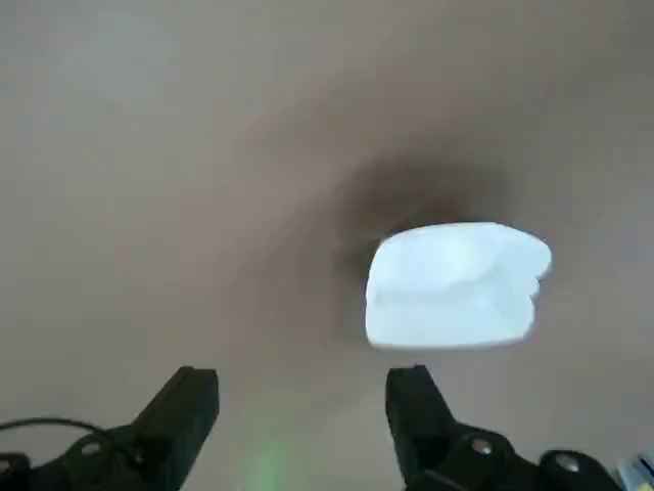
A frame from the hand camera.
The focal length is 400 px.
I want to know how far pixel (354, 141) is from the camera. Tell me briefly. I'd say 29.5 centimetres.
From the camera's point of view, is pixel (638, 149) more than 60 centimetres away? Reply YES or NO. NO
Find the distance between pixel (591, 255) and the camera. Tell me briefly. Close to 36.7 centimetres.
quick check: pixel (5, 338) or pixel (108, 144) closer to cam? Tell me briefly. Looks like pixel (108, 144).
how far away is pixel (613, 190) from the camera in this shot
Tell me briefly. About 33.8 centimetres from the camera.
At what distance from the camera does pixel (203, 271) appear? Tell me briefly. 33.2 centimetres, roughly.
